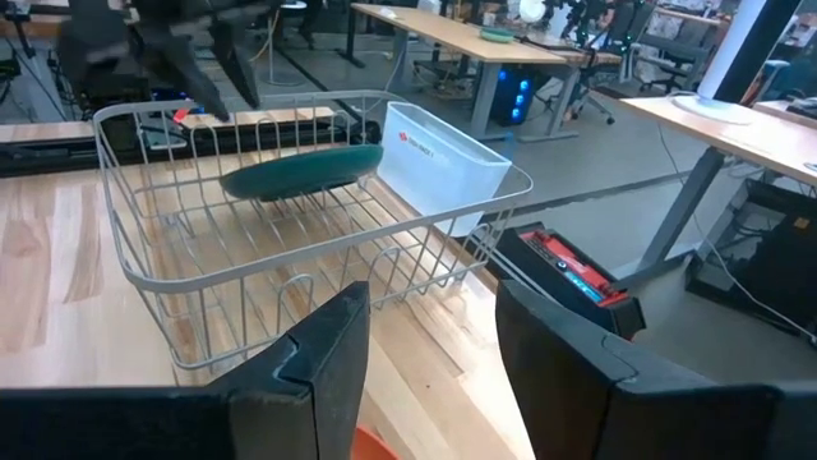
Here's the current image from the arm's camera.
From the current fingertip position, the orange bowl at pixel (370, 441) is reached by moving three centimetres left, eighteen centimetres down and twelve centimetres forward.
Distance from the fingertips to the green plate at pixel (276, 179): thirty-six centimetres.
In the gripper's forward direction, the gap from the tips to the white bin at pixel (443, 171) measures thirty-six centimetres.
